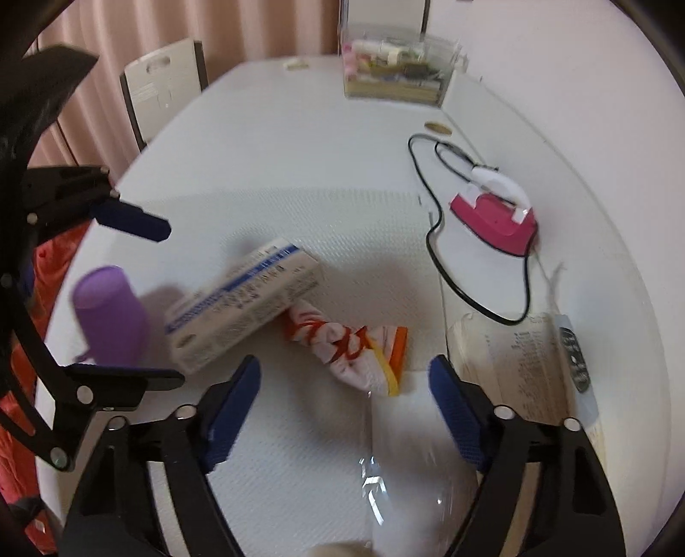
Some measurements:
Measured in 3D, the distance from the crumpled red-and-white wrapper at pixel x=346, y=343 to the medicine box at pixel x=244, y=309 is 0.06 m.
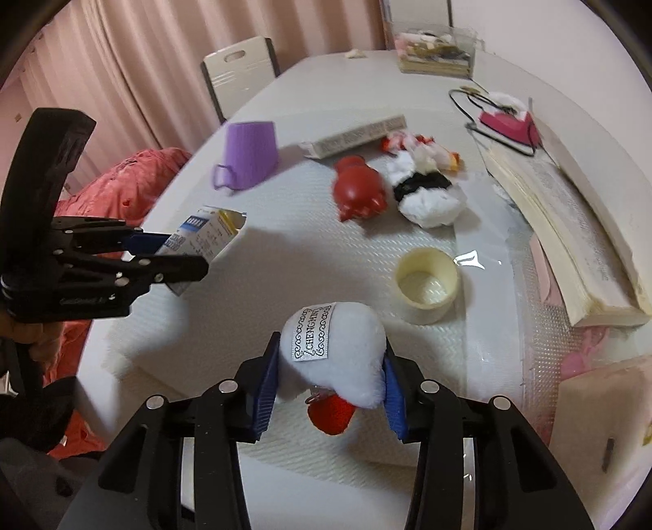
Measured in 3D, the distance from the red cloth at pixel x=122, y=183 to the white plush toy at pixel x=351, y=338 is 1.39 m.
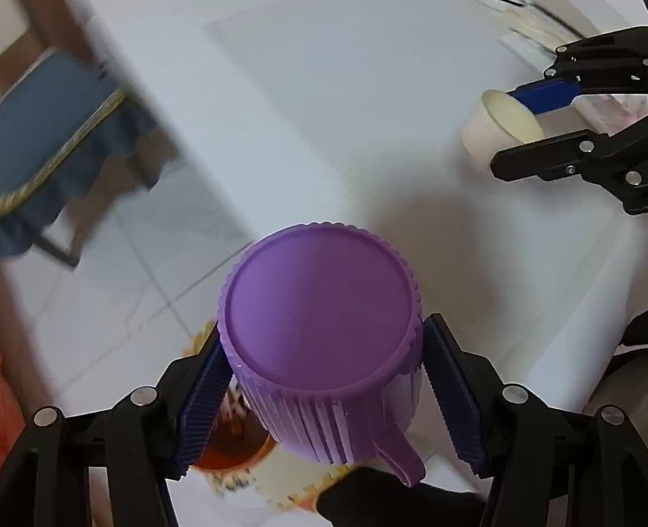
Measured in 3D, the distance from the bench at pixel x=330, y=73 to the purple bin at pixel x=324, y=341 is 0.28 m.
